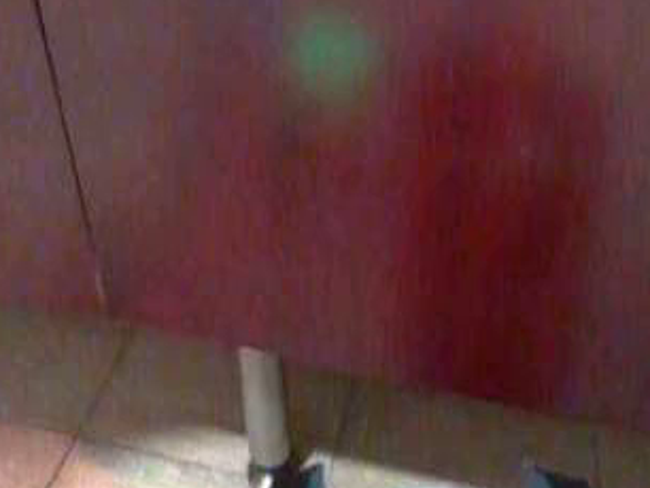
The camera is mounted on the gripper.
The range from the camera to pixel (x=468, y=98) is 18 in.
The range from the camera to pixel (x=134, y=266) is 25 in.
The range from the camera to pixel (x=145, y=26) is 20 in.
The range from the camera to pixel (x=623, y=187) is 18 in.
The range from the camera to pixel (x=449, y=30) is 18 in.
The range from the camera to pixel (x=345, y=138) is 20 in.
